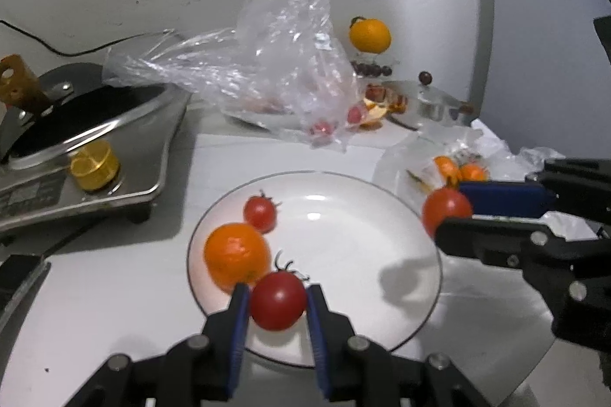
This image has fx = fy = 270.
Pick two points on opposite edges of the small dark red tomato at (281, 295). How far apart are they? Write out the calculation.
Physical span ~ 3.0 cm
Edges: (257, 325), (299, 274)
Span in pixels = sqrt((299 - 257)**2 + (325 - 274)**2) = 66 px
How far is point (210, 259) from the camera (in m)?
0.16
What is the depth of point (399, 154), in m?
0.26
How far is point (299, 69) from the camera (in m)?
0.32
